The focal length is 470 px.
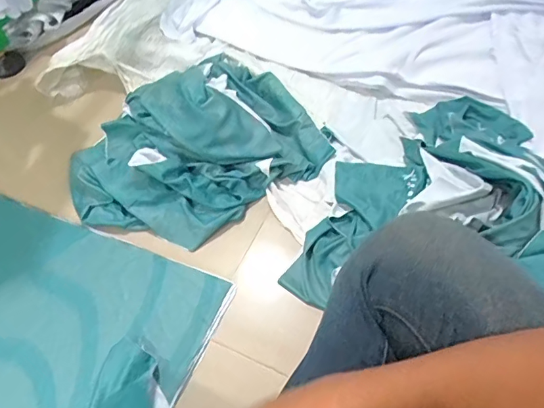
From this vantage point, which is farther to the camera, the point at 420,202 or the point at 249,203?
the point at 249,203

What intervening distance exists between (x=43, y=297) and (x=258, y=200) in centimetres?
36.1

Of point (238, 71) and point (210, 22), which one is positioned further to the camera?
point (210, 22)

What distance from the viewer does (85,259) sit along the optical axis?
73.3cm

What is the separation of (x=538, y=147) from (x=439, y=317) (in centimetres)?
52.5

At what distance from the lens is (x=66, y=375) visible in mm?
631

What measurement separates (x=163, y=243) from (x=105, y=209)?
120mm

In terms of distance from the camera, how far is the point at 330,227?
2.399 feet

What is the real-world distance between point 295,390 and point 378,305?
12.9 centimetres

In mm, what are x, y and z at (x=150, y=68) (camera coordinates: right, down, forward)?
(-257, -286, 988)

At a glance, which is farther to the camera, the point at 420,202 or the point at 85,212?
the point at 85,212

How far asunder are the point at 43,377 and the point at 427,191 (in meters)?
0.60

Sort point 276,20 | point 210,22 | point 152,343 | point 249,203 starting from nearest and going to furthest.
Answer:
point 152,343 < point 249,203 < point 276,20 < point 210,22

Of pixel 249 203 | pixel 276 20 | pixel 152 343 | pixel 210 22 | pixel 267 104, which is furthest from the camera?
pixel 210 22

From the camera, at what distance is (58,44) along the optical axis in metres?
1.10

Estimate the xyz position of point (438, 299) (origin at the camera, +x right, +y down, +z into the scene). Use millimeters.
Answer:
(153, 88, 427)

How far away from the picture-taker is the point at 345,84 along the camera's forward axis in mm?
919

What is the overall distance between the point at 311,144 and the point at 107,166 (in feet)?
1.15

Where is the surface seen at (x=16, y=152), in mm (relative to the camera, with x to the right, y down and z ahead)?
(-708, -143, 1293)

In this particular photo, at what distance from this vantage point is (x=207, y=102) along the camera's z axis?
77.6 cm

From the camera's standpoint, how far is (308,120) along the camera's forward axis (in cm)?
85.3

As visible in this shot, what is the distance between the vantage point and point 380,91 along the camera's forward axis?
0.90m

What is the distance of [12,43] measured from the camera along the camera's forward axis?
3.305 feet
